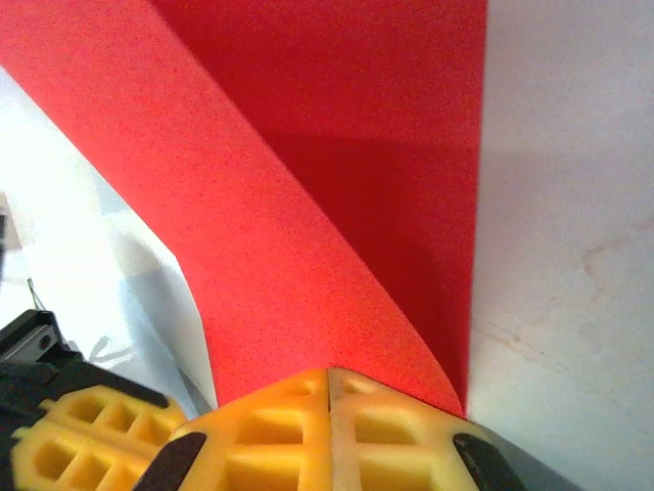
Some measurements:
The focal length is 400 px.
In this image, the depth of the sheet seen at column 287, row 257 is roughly 8.7 cm.
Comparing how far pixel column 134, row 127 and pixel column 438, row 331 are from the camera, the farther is pixel column 134, row 127.
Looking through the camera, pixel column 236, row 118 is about 7.9 cm away.
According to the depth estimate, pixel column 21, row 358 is 15.5 cm from the camera.
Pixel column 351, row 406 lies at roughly 7.2 cm from the camera.
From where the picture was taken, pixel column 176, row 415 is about 14.8 cm away.
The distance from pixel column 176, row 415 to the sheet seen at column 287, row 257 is 9.8 cm.
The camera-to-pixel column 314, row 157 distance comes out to 7.1 cm.
